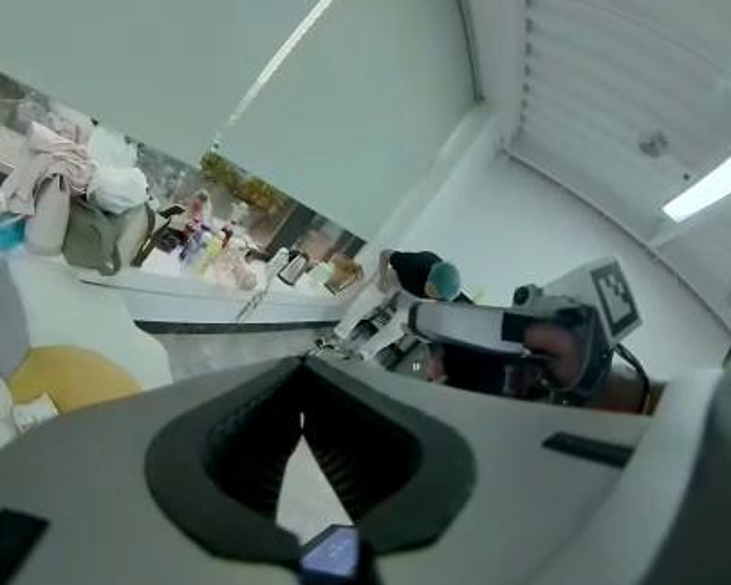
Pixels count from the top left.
Q: From this vantage point, how far off is pixel (78,105)? Tell me briefly.
A: Pixel (78,105) sits about 1.3ft away.
Q: Distance of pixel (533,130) relative to pixel (78,105)? Tell me briefly.
A: It's about 11.7ft.
Q: Please tell me the depth of pixel (74,336) as seen from the camera. Tell me briefly.
A: It's 1.8ft away.
Q: What is the Euclidean distance between pixel (101,192) and pixel (286,255)? Tell me briefly.
A: 3.3ft or so.
Q: distance camera pixel (490,96)
Tell me briefly.
A: Depth: 6.6ft.
Q: whats closer to the camera pixel (533,130) or pixel (286,255)
Tell me briefly.
A: That's pixel (286,255).
Q: Need depth of pixel (101,192) from the camera. Tell me briefly.
A: It's about 1.7ft away.
Q: I'd like the distance from the camera to pixel (277,239). Tell me briefly.
A: Its depth is about 5.5ft.
